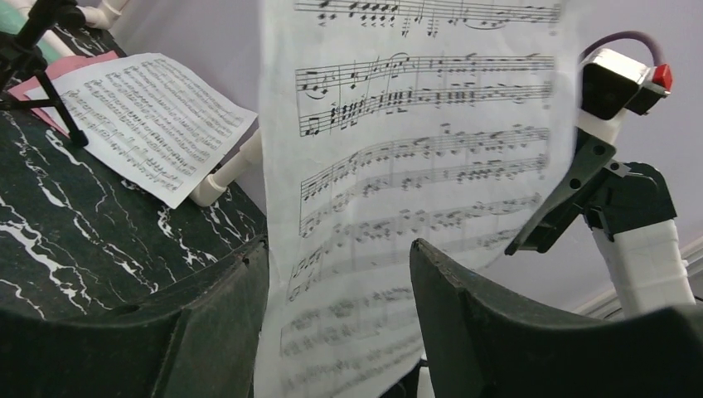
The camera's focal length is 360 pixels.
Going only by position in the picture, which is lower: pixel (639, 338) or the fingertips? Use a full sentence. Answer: Pixel (639, 338) is lower in the picture.
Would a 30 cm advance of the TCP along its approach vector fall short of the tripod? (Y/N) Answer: N
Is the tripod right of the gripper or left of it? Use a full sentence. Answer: In this image, the tripod sits on the gripper's left.
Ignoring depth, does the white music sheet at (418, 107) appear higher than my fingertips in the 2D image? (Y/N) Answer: Y.
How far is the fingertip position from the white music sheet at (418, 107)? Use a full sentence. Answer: The distance from the fingertips to the white music sheet at (418, 107) is 7.7 cm.
